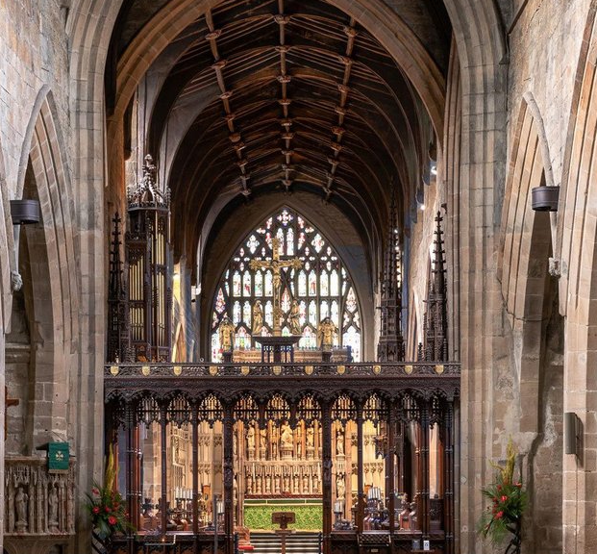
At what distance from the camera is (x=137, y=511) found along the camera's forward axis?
2199cm

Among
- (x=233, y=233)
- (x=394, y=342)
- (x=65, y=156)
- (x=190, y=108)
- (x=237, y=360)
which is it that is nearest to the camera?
(x=65, y=156)

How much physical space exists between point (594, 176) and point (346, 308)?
33279 mm

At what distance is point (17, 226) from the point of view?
659 inches

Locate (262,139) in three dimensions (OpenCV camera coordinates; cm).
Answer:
(-100, -387, 4046)

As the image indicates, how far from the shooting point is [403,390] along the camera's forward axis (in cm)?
2136

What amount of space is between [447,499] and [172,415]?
4.38m

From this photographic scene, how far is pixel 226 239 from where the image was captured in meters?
47.3

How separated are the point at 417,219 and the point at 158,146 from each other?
6385 millimetres

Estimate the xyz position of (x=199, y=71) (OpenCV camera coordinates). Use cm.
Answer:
(-215, -446, 3113)

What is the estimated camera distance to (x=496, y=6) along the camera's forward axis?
815 inches

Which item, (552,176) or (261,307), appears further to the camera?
(261,307)

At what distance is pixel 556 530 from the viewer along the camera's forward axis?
19.3 meters

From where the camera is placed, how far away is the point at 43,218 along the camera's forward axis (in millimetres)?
19221

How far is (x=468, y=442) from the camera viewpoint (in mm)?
20497

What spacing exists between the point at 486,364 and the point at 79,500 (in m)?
6.09

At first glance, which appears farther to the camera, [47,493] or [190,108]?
[190,108]

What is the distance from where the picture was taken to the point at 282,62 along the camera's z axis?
3319 centimetres

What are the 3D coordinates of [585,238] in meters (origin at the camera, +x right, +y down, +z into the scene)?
(3.06, -0.41, 15.24)

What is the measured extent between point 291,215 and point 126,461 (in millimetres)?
23298

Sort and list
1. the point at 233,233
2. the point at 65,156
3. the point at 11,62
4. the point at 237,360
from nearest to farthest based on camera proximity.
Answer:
the point at 11,62 < the point at 65,156 < the point at 237,360 < the point at 233,233

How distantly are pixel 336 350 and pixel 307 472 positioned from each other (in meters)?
3.40

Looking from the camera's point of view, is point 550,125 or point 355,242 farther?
point 355,242
